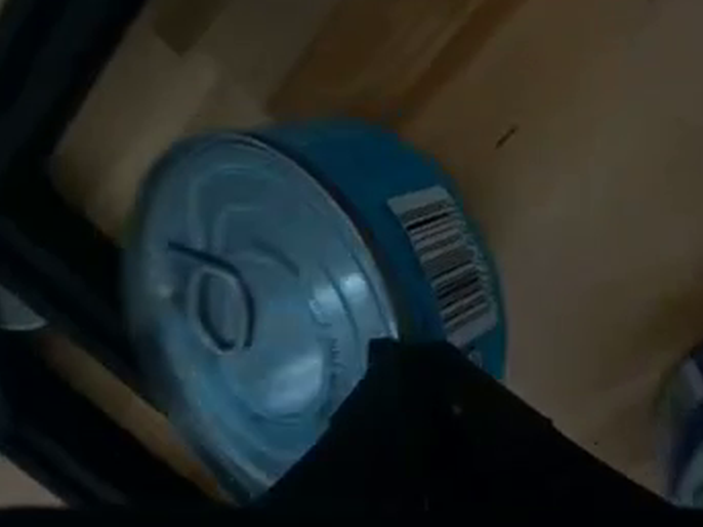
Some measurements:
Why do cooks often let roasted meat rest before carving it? Resting helps the meat keep more of its juices when it is cut.
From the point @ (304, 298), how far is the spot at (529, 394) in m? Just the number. 0.087
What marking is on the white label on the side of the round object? A barcode with black stripes
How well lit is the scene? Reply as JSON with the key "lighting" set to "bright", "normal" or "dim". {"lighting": "dim"}
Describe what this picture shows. A blue can with a ring-pull lid lies tilted on a wooden surface, with dark gripper parts in front of it and a black frame to the left.
